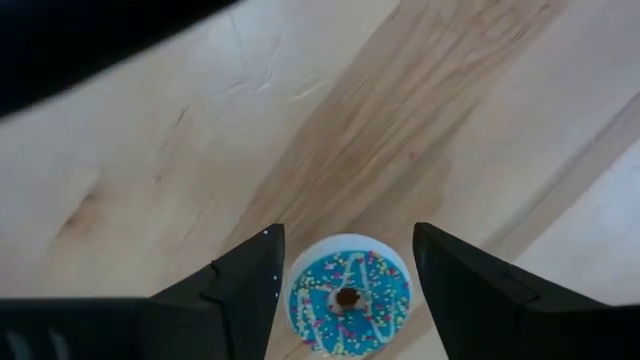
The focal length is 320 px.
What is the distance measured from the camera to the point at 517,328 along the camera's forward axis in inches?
2.31

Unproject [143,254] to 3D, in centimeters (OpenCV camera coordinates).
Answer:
(-7.3, 2.9, 13.2)

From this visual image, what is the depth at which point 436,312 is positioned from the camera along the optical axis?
0.090 m

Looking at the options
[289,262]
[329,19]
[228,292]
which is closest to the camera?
[228,292]

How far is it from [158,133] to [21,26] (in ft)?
0.182

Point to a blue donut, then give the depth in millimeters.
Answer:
(348, 298), 120 millimeters

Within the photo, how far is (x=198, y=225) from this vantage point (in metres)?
0.130

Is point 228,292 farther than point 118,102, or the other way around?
point 118,102

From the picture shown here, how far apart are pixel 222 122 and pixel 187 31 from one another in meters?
0.033

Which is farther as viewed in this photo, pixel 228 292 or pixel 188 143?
pixel 188 143

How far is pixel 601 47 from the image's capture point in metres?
0.116

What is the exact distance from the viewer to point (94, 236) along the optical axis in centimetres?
13.0

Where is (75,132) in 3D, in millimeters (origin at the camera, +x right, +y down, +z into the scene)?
(-92, -19, 119)

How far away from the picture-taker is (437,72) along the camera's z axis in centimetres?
11.7

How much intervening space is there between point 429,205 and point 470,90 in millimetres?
46

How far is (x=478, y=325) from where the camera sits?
0.231 feet

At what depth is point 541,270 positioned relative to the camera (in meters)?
0.139

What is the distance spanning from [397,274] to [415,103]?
0.206ft
